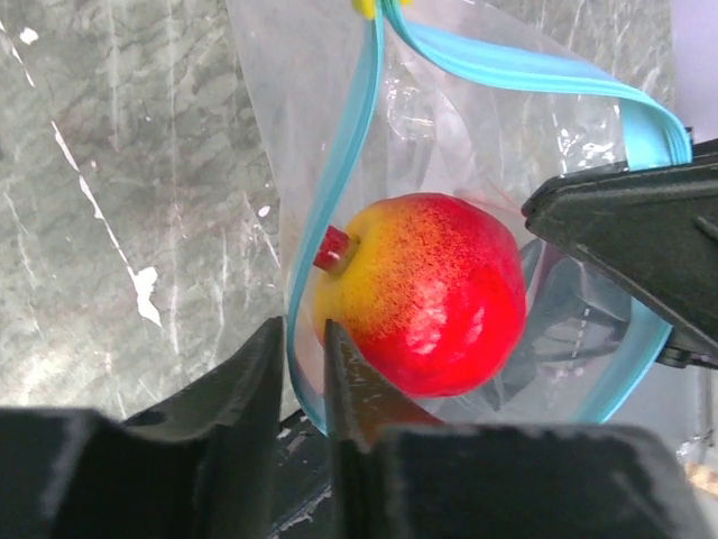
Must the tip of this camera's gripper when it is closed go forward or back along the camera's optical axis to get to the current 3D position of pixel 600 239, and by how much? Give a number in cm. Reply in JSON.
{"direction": "back", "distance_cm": 2.3}

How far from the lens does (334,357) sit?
0.11 metres

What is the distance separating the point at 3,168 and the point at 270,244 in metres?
0.14

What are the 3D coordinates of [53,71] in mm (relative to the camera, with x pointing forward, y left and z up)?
(216, 143, 93)

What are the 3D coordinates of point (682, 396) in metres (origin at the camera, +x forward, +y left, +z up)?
(0.727, -0.465, -0.184)

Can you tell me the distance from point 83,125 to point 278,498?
0.26m

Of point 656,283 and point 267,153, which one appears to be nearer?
point 656,283

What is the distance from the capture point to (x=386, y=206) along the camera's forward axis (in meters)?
0.16

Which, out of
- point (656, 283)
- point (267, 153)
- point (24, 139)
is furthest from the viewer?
point (267, 153)

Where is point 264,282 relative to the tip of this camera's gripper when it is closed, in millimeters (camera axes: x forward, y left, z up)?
(150, 42, 10)

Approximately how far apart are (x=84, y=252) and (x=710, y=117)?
2.150 ft

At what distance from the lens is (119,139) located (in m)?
0.24

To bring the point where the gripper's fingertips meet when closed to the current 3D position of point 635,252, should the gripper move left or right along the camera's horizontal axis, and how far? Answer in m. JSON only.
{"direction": "right", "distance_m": 0.086}

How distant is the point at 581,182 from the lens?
0.12m

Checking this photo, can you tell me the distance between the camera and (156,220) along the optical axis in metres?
0.25

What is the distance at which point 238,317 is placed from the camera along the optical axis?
0.956ft

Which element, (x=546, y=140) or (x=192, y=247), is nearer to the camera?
(x=192, y=247)

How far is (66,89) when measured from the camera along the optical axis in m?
0.22

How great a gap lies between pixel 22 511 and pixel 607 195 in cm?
12.4

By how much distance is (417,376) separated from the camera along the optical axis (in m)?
0.14

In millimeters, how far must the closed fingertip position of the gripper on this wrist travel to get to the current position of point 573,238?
79

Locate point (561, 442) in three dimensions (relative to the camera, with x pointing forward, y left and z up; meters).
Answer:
(0.034, -0.014, -0.012)

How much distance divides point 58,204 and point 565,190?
0.730 ft

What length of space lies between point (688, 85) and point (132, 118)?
0.60 metres

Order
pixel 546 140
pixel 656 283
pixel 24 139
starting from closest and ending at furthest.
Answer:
pixel 656 283, pixel 24 139, pixel 546 140

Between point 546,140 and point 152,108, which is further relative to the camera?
point 546,140

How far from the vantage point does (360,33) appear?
1.022 ft
